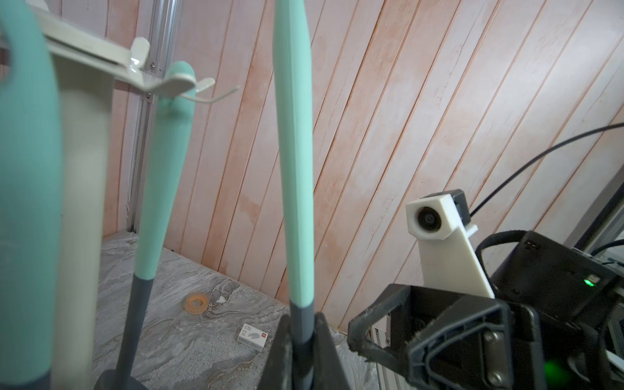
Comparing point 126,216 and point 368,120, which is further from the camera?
point 126,216

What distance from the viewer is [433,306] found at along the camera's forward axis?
6.95 inches

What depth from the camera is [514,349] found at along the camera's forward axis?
0.141 meters

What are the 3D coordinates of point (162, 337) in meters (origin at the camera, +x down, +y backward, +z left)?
(0.231, -0.389, 0.257)

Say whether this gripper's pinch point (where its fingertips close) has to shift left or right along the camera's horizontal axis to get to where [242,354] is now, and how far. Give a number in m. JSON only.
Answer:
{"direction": "left", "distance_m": 0.122}

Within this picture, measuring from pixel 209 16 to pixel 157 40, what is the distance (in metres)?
0.129

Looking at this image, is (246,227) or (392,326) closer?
(392,326)

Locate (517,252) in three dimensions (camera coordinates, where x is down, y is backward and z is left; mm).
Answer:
(47, -211, -204)

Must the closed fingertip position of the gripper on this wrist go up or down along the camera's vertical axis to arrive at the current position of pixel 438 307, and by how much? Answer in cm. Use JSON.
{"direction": "down", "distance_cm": 3.0}

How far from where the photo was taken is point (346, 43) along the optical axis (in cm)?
47.7

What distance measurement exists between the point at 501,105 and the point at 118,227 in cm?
95.1

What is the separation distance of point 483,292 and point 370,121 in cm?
41.0

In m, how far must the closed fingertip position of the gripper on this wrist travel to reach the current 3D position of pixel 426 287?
0.137

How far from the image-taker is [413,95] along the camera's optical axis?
0.478 m

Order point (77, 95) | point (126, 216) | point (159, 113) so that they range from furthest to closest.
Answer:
point (126, 216), point (159, 113), point (77, 95)

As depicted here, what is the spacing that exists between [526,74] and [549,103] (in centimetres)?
7.2

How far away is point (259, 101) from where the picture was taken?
524mm

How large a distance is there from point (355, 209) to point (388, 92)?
260 millimetres

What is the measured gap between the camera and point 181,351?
38.1 centimetres

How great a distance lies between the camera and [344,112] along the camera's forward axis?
505mm

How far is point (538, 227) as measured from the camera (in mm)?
487

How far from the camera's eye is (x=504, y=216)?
49.6cm

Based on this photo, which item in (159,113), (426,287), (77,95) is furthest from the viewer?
(426,287)

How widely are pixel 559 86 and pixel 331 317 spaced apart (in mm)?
700

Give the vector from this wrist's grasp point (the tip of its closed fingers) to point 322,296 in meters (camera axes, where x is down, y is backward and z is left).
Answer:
(0.202, -0.515, -0.046)

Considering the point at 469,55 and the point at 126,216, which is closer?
the point at 469,55

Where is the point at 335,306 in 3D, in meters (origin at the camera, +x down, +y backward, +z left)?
(0.280, -0.610, -0.081)
